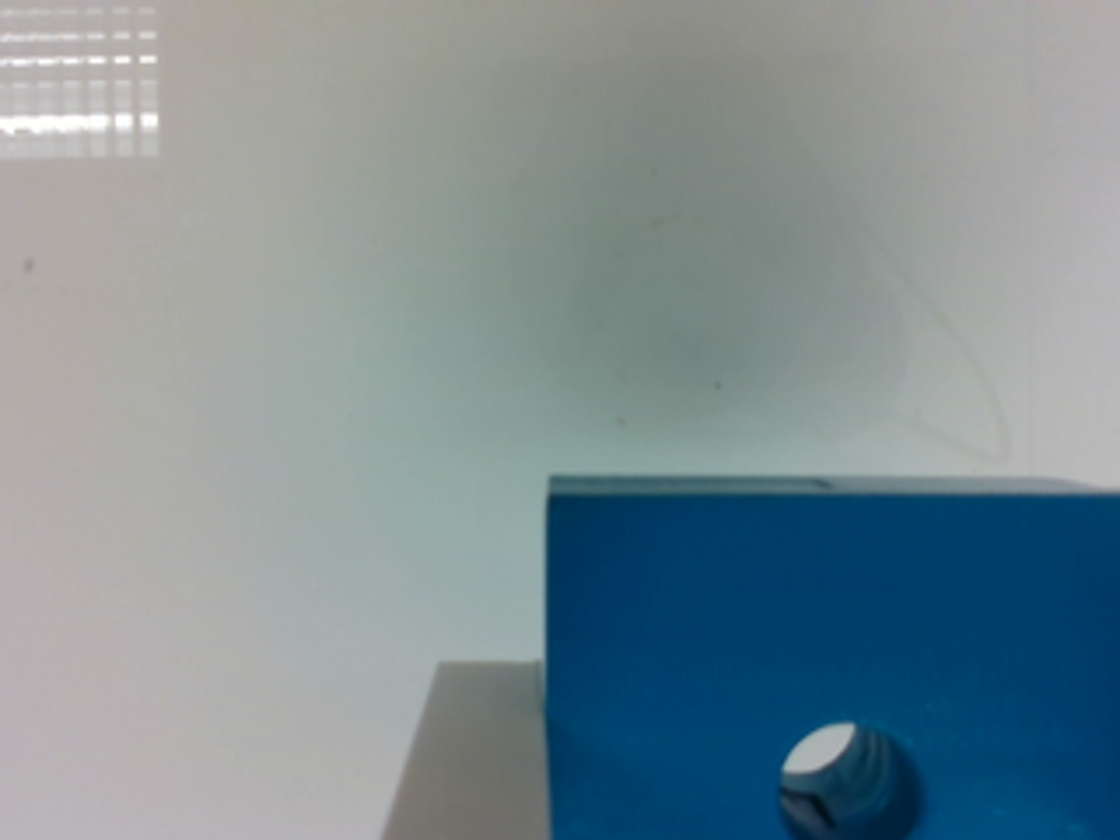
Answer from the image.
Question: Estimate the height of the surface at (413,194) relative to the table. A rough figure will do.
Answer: It's 0.00 m up.

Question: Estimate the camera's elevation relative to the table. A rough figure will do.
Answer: It's 0.23 m up.

